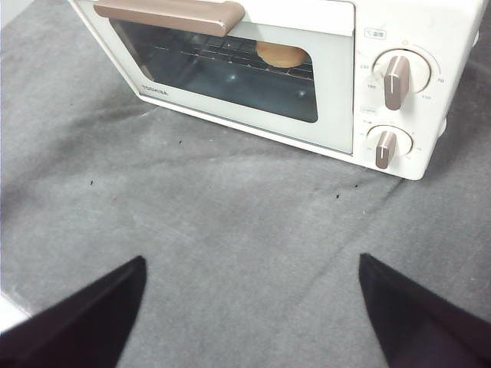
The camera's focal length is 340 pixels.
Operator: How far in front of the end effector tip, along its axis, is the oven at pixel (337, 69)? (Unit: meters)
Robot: Approximately 0.167m.
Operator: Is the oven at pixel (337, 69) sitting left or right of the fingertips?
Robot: Right.
